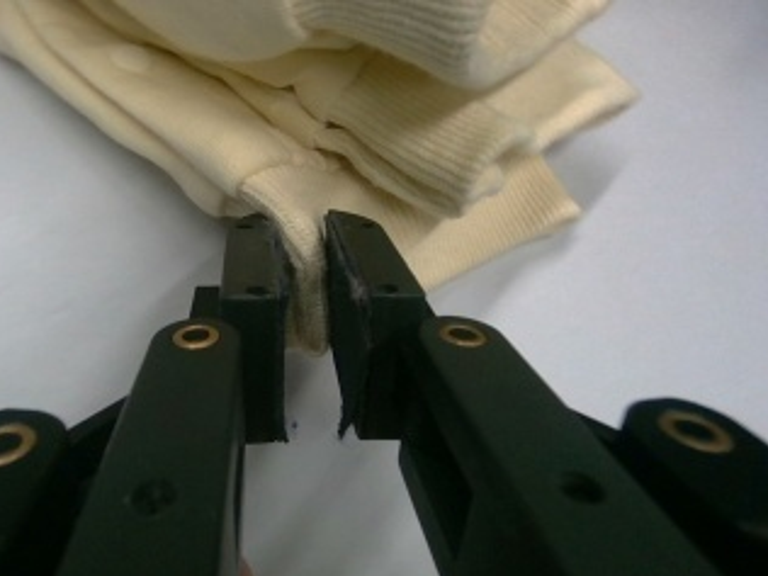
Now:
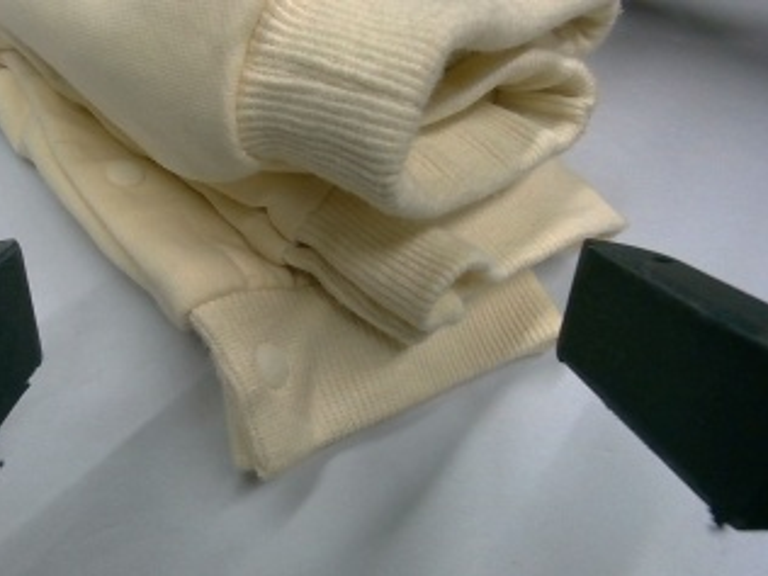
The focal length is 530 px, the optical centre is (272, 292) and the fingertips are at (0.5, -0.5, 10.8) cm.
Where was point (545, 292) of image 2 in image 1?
[554, 176]
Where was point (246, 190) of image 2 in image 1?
[273, 70]
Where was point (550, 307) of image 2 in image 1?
[561, 190]
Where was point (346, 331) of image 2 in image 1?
[380, 213]
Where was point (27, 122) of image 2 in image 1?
[1, 8]
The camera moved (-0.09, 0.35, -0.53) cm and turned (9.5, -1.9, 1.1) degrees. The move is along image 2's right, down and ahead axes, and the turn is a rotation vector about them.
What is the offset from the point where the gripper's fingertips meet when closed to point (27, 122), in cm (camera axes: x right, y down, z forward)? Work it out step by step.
In image 1: (1, 8)
Lens distortion: too large to triangulate
Depth by eye ≈ 14.8 cm
Right of the camera = (x − centre x) × depth / focal length = (27 − 272) × 14.8 / 530 = -6.8 cm
Down from the camera = (y − centre y) × depth / focal length = (122 − 292) × 14.8 / 530 = -4.7 cm
From the fingertips = (right, down, depth) − fingertips = (-6.8, -4.7, 14.8) − (0.5, -0.5, 10.8) = (-7.3, -4.2, 4.0) cm
Would the fingertips close on that exact spot? no
